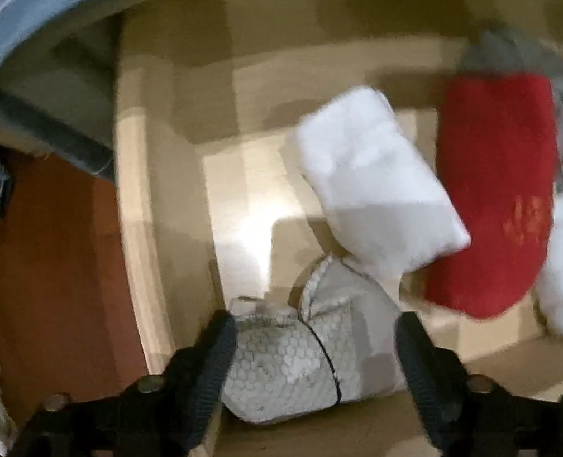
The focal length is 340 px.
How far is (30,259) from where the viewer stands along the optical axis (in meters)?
0.570

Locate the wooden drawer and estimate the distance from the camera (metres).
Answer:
(142, 202), 0.133 metres

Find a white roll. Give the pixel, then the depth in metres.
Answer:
(376, 180), 0.151 metres

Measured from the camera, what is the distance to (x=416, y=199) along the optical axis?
146 mm

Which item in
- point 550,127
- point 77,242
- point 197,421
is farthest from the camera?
point 77,242

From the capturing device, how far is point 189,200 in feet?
0.585

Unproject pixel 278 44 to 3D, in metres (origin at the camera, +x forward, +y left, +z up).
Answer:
(0.207, 0.004, 0.123)

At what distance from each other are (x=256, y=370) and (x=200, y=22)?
22.6 cm

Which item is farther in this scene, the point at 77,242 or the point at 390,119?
the point at 77,242

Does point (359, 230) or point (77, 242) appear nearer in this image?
point (359, 230)

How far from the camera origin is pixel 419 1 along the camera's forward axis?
199mm

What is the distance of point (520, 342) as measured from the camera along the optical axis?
0.596 feet

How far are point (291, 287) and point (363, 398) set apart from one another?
76mm

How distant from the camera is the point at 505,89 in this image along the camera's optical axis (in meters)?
0.134

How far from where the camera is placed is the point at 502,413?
0.186ft

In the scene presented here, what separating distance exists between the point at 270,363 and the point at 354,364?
0.040m

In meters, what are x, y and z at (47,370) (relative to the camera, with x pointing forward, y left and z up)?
(0.556, 0.505, -0.299)

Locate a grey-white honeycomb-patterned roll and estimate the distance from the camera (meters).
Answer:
(287, 370), 0.145 meters

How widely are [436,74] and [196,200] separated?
0.571 feet

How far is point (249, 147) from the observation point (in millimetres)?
204
